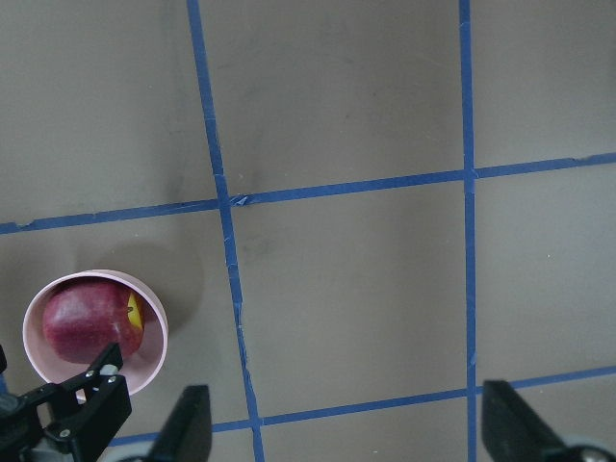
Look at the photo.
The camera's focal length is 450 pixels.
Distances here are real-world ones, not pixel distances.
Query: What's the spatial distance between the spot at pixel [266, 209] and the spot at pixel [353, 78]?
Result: 14.3 cm
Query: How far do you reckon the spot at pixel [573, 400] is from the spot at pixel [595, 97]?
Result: 32.9 cm
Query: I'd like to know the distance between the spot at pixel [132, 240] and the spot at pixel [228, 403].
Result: 19.6 cm
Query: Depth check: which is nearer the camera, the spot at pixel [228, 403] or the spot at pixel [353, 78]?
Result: the spot at pixel [353, 78]
